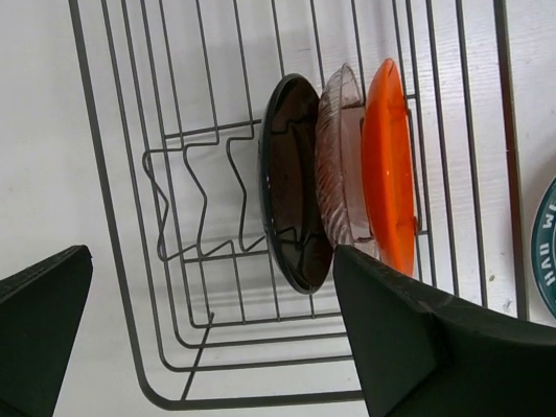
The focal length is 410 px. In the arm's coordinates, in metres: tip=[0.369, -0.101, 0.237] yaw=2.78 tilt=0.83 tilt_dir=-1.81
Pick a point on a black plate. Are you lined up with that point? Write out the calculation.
Black plate: pixel (301, 250)
Spot straight below the gripper: (250, 211)
Gap right in the picture ~ 0.040 m
Gap up in the picture ~ -0.017 m
Picture right, in the arm's axes = (cos(yaw), sin(yaw)) = (cos(2.78), sin(2.78)) = (-0.935, 0.354)
Picture up, in the arm's axes = (-sin(yaw), cos(yaw)) = (-0.354, -0.935)
Move = gap right * picture right + gap up * picture up = 0.040 * (-0.935, 0.354) + (-0.017) * (-0.354, -0.935) = (-0.031, 0.030) m
Target = tip + move = (0.369, -0.101) + (-0.031, 0.030) = (0.338, -0.071) m
Length of the move = sqrt((-0.031)**2 + 0.030**2) = 0.043 m
Lined up (within 0.02 m)? 0.043 >= 0.02, so no
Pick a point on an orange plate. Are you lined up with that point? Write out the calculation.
Orange plate: pixel (385, 136)
Spot straight below the gripper: (250, 211)
Gap right in the picture ~ 0.081 m
Gap up in the picture ~ 0.050 m
Picture right, in the arm's axes = (cos(yaw), sin(yaw)) = (cos(2.78), sin(2.78)) = (-0.935, 0.354)
Picture up, in the arm's axes = (-sin(yaw), cos(yaw)) = (-0.354, -0.935)
Move = gap right * picture right + gap up * picture up = 0.081 * (-0.935, 0.354) + 0.050 * (-0.354, -0.935) = (-0.093, -0.018) m
Target = tip + move = (0.369, -0.101) + (-0.093, -0.018) = (0.276, -0.119) m
Length of the move = sqrt((-0.093)**2 + (-0.018)**2) = 0.095 m
Lined up (within 0.02 m)? 0.095 >= 0.02, so no
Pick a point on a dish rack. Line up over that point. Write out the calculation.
Dish rack: pixel (187, 39)
Spot straight below the gripper: (250, 211)
Gap right in the picture ~ -0.054 m
Gap up in the picture ~ 0.151 m
Picture right, in the arm's axes = (cos(yaw), sin(yaw)) = (cos(2.78), sin(2.78)) = (-0.935, 0.354)
Picture up, in the arm's axes = (-sin(yaw), cos(yaw)) = (-0.354, -0.935)
Move = gap right * picture right + gap up * picture up = -0.054 * (-0.935, 0.354) + 0.151 * (-0.354, -0.935) = (-0.003, -0.160) m
Target = tip + move = (0.369, -0.101) + (-0.003, -0.160) = (0.366, -0.261) m
Length of the move = sqrt((-0.003)**2 + (-0.160)**2) = 0.160 m
Lined up before the move (within 0.02 m)? 0.160 >= 0.02, so no
